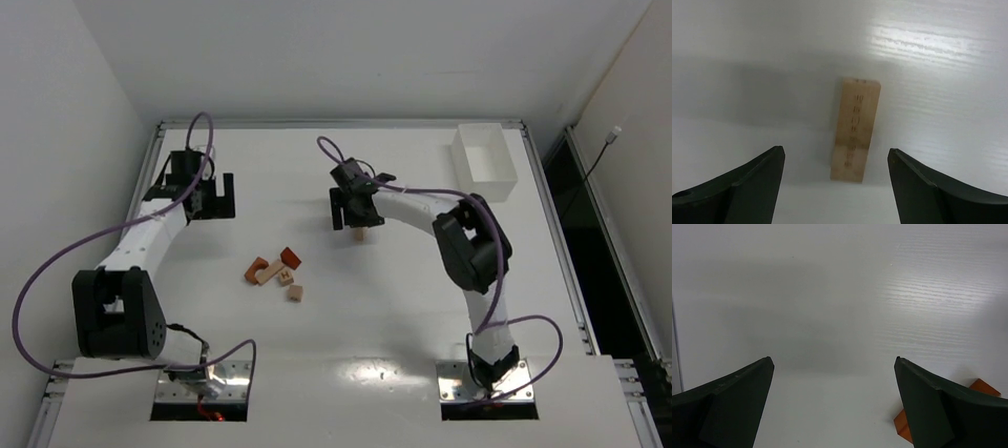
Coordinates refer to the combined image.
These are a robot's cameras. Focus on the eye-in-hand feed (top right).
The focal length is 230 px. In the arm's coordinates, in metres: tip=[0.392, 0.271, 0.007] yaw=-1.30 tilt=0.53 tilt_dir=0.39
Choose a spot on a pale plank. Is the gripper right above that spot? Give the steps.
Pale plank: at (855, 130)
Where the gripper would land: (835, 145)
Offset right in the picture ~ 0.014 m
Offset up in the picture ~ 0.012 m
Picture right, in the arm's axes = (cos(yaw), sin(yaw)) = (cos(-1.30), sin(-1.30)) = (0.267, -0.964)
Picture up, in the arm's axes = (-sin(yaw), cos(yaw)) = (0.964, 0.267)
Move = offset right * picture right + offset up * picture up = 0.014 * (0.267, -0.964) + 0.012 * (0.964, 0.267) = (0.015, -0.010) m
New position = tip + move = (0.392, 0.271) + (0.015, -0.010) = (0.407, 0.261) m
Distance to move = sqrt(0.015**2 + (-0.010)**2) = 0.018 m
Lined up (within 0.02 m)? 0.018 < 0.02, so yes
